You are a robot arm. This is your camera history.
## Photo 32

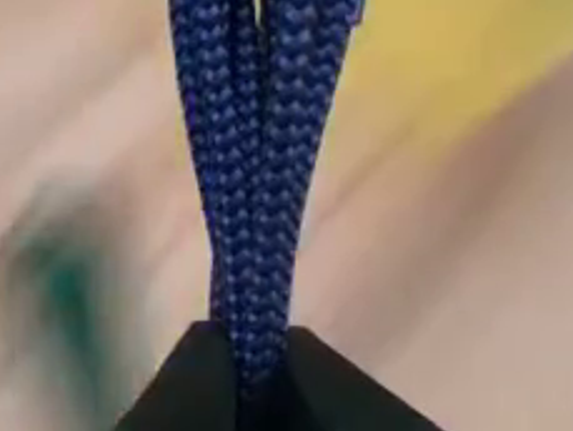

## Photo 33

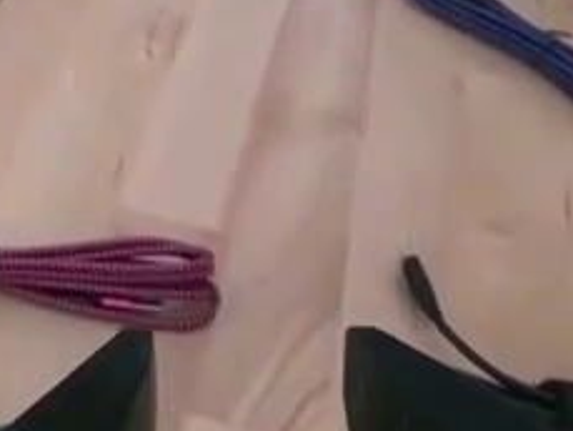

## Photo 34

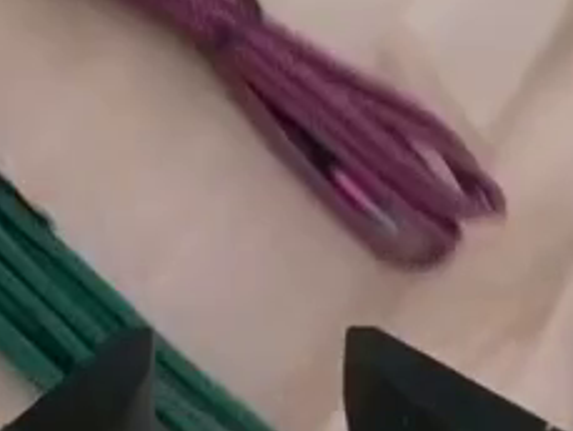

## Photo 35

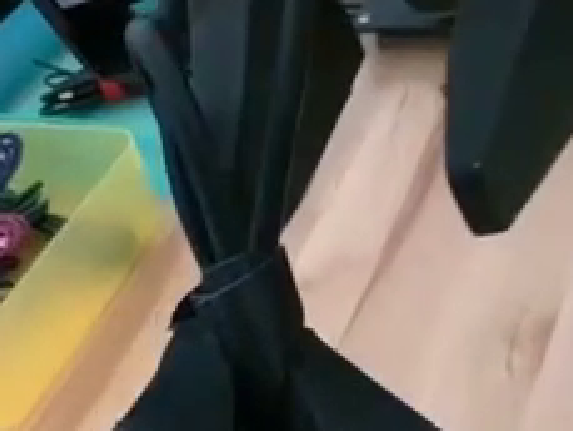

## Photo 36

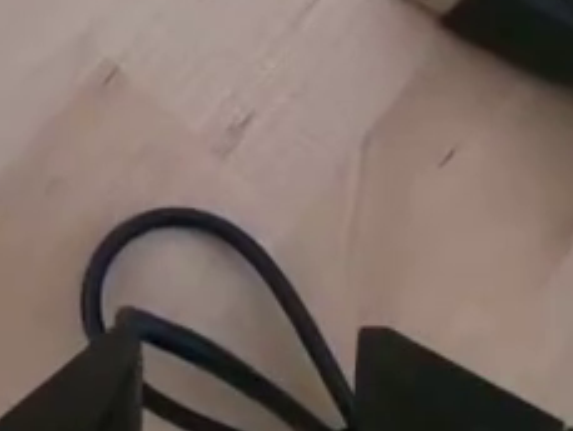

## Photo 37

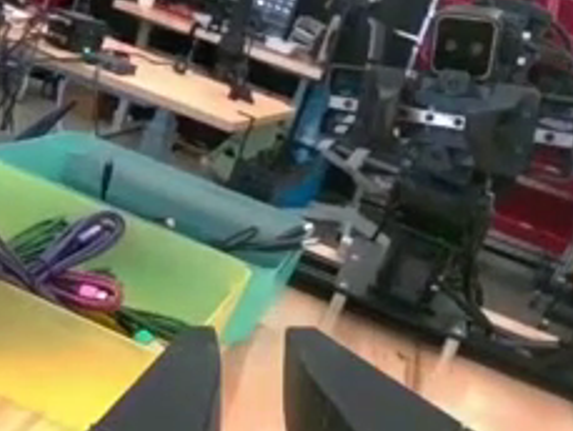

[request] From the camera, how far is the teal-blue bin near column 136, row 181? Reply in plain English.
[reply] 77.5 centimeters from the camera.
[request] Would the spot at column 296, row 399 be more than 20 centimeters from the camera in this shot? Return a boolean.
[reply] false
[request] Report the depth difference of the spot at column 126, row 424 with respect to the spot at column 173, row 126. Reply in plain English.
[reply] Depth difference is -230.2 centimeters.
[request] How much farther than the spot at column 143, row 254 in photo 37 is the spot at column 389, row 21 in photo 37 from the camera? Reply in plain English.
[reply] 421.0 centimeters.
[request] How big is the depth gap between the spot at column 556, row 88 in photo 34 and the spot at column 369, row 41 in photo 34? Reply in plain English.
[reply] by 4.6 centimeters
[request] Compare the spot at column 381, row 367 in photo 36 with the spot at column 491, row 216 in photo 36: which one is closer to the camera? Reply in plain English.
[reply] The spot at column 381, row 367 in photo 36 is the nearer one.
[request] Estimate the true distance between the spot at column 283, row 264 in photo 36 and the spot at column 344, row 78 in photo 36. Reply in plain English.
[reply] Roughly 3.7 centimeters in a straight line.
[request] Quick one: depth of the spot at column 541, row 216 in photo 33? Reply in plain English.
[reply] Close to 36.6 centimeters.
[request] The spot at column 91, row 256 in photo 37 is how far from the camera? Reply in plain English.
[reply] 54.5 centimeters, roughly.
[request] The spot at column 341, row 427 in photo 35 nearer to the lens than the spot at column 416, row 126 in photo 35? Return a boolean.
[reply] true
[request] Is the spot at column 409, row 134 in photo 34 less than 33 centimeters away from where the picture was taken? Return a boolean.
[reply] true
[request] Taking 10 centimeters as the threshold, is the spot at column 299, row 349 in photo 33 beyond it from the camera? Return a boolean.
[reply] true
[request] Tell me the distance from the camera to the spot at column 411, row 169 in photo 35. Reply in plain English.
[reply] Looks like 48.8 centimeters.
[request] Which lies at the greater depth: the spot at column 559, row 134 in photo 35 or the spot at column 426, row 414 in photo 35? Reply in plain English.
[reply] It's the spot at column 426, row 414 in photo 35.
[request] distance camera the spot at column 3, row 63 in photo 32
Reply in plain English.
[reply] Roughly 30.8 centimeters.
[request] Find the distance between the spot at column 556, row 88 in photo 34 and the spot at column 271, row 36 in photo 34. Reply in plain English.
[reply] I get 11.4 centimeters.
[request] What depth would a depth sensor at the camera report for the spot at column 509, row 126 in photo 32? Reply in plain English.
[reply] It's roughly 40.8 centimeters from the lens.
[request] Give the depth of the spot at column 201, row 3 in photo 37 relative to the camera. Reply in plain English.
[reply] About 481.5 centimeters.
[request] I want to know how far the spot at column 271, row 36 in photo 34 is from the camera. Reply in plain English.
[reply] The depth is 16.7 centimeters.
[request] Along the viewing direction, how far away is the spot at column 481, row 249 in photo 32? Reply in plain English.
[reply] Roughly 36.2 centimeters.
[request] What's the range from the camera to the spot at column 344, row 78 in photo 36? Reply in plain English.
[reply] I'd estimate 15.7 centimeters.
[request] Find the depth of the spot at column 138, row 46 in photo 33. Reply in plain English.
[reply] 38.0 centimeters from the camera.
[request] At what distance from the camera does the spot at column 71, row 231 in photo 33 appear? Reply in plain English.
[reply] About 30.3 centimeters.
